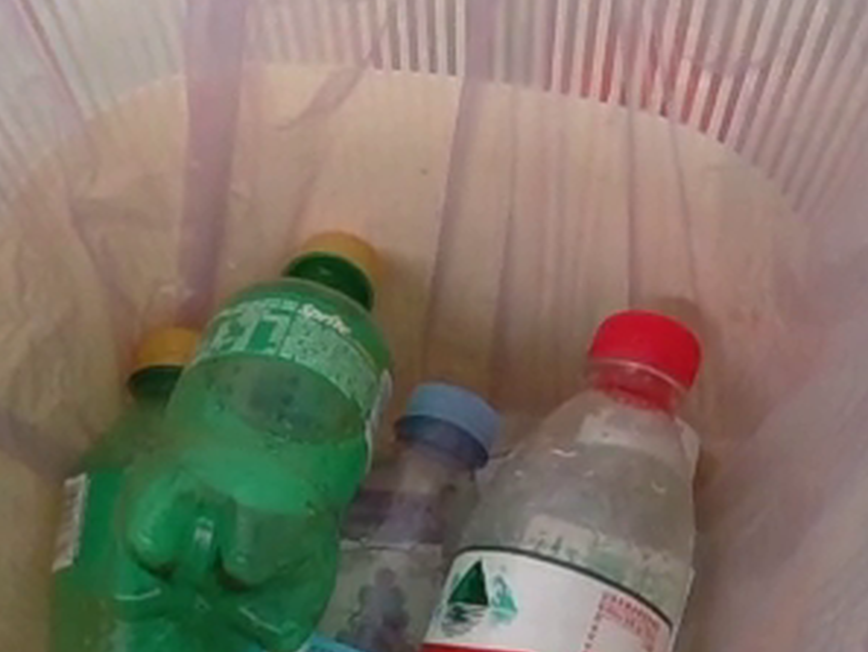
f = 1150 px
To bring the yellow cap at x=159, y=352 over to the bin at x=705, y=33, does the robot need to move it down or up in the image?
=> Up.
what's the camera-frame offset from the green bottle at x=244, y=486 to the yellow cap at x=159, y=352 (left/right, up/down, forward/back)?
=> 3.6 cm to the left, 4.4 cm up and 10.1 cm forward.
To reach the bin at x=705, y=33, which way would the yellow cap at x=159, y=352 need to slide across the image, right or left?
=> Right.
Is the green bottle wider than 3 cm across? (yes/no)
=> Yes.
